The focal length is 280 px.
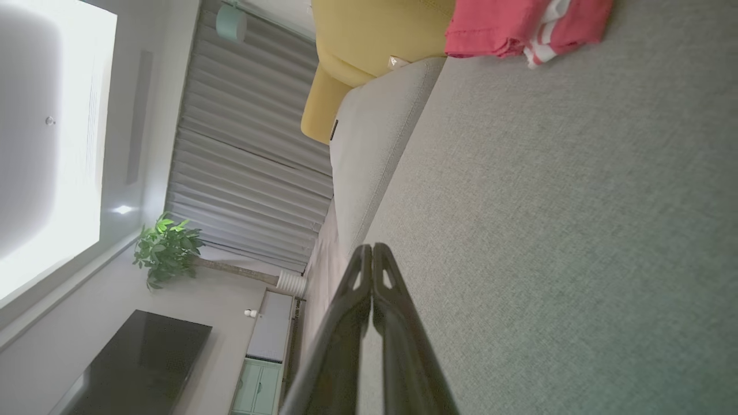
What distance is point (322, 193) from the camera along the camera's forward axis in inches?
158.43

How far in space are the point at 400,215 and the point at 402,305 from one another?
26.5 centimetres

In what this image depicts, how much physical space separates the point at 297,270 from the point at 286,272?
76.7 cm

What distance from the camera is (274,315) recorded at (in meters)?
2.95

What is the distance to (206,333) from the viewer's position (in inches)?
107.25

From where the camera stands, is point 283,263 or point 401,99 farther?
point 283,263

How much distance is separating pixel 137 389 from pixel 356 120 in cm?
250.6

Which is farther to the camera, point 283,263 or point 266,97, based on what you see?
point 283,263

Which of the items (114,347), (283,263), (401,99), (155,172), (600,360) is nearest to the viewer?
(600,360)

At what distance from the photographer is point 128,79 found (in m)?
2.74

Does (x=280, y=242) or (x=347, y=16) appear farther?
(x=280, y=242)

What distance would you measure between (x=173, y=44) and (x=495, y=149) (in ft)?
13.59

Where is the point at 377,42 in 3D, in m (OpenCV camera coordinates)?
(0.025, -0.532, 0.795)

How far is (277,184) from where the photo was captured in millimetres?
3892

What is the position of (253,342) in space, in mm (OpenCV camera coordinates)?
(-1047, 1018, 2547)

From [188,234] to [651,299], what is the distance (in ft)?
12.50

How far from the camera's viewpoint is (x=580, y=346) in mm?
124

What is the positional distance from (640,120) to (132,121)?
416.0 centimetres

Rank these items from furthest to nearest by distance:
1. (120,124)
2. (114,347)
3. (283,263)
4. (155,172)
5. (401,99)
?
(283,263) > (155,172) > (120,124) > (114,347) > (401,99)

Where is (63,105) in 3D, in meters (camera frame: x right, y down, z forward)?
(-2.423, -0.993, 2.113)

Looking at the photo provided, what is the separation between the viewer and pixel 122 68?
2603 mm

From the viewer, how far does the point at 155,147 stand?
3461 millimetres

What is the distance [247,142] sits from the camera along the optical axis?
3.62 metres
